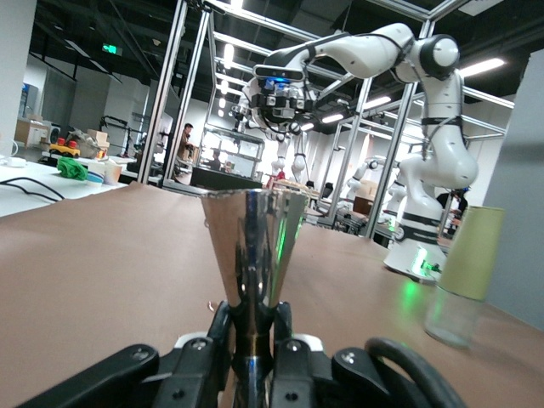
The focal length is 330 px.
(1) depth of point (380, 286)
(in cm)
Solution: 80.9cm
(2) Give the depth of point (182, 210) relative to the camera. (in cm)
Solution: 115.3cm
(3) In three-dimensional space, how far apart are point (473, 371) and point (182, 210) in cm?
Solution: 94.5cm
(4) Camera-to-point (473, 371) range in cm?
Solution: 45.8cm
(5) Is point (444, 375) less than 100cm out from the lens? Answer yes or no.
Solution: Yes
(6) Which has the larger distance to the camera, point (84, 203) or point (229, 347)?
Solution: Point (84, 203)
